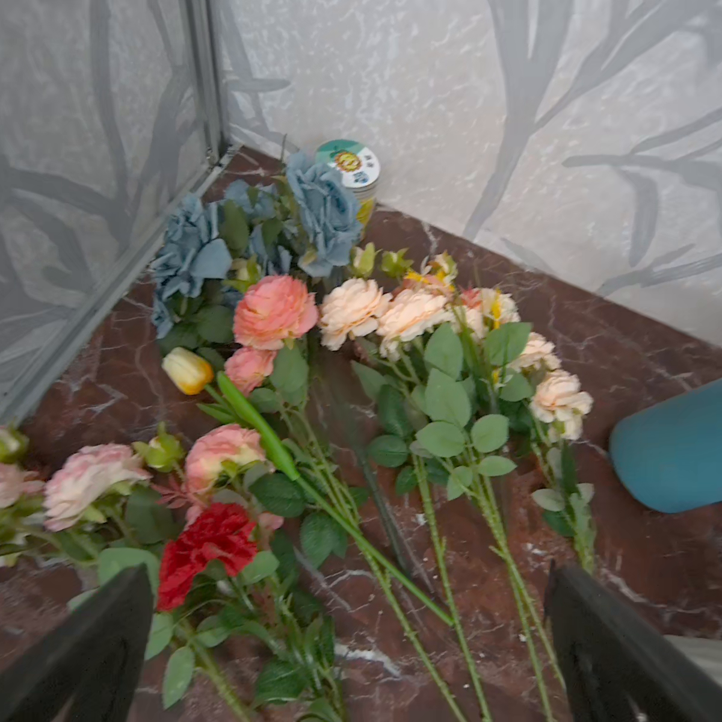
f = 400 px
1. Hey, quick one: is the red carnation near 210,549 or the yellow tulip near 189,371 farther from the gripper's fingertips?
yellow tulip
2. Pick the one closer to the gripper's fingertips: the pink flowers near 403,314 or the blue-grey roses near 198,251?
pink flowers
